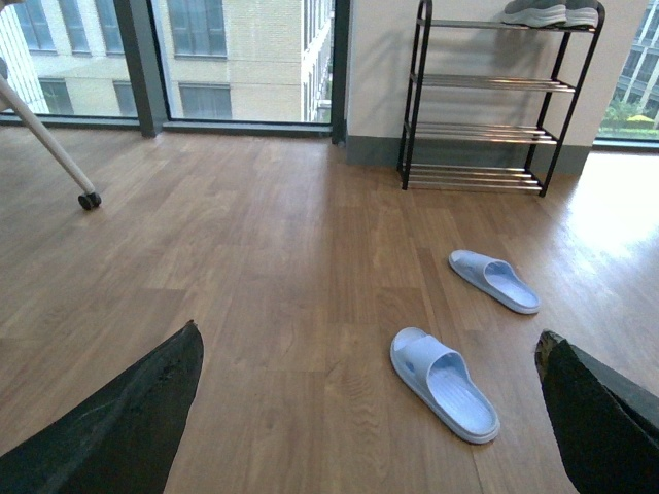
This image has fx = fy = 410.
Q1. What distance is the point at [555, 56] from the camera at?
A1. 137.5 centimeters

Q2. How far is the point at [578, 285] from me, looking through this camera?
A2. 95.8 centimeters

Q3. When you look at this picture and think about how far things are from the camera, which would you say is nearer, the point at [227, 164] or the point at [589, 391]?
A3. the point at [589, 391]

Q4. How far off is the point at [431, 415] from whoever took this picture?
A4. 65.8 centimeters

